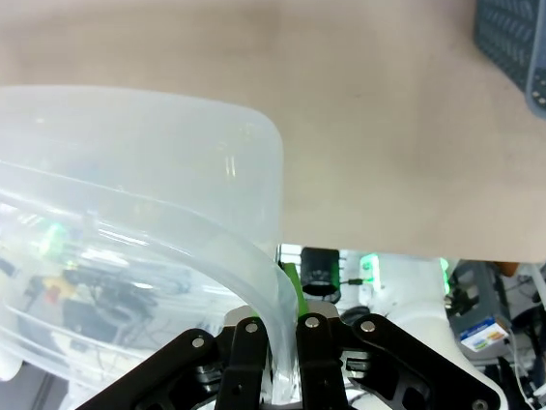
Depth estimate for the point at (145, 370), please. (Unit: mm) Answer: 90 mm.
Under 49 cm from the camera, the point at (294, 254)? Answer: No.
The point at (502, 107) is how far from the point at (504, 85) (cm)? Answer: 2.6 cm.
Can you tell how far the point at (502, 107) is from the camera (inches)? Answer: 12.3 in.
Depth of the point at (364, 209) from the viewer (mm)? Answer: 421 mm.
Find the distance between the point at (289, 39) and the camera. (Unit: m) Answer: 0.300 m.
